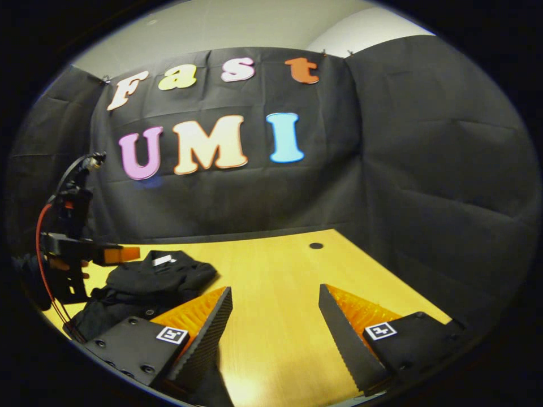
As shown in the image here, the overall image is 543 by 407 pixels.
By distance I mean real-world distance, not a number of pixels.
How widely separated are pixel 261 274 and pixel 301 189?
587 mm

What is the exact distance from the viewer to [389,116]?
0.729 metres

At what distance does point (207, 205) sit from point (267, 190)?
31.2cm

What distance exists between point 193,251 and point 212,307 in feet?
1.968

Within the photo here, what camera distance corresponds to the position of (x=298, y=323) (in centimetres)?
27.5

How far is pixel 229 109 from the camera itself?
2.749 ft

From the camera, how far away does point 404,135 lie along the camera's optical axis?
2.215ft

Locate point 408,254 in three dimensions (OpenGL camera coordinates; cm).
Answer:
(66.5, -25.5, -69.0)

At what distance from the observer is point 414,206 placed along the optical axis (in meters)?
0.666

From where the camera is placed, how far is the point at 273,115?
86.1 cm

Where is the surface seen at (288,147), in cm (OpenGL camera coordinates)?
(8.6, 31.7, -89.2)

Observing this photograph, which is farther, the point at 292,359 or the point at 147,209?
the point at 147,209

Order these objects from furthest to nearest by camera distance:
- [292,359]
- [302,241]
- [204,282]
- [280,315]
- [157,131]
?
1. [157,131]
2. [302,241]
3. [204,282]
4. [280,315]
5. [292,359]

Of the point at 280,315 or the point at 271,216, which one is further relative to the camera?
the point at 271,216

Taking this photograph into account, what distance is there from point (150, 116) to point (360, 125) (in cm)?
119.2

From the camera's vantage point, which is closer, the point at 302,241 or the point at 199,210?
the point at 302,241

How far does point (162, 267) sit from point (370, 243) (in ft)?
3.520

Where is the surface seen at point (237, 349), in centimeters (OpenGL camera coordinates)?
(-5.8, -27.1, -21.3)

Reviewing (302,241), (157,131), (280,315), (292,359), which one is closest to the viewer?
(292,359)

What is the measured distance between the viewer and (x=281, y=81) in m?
0.844

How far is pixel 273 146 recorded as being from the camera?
34.84 inches

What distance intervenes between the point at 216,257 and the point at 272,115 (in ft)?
2.609

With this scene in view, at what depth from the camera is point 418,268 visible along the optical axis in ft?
2.010
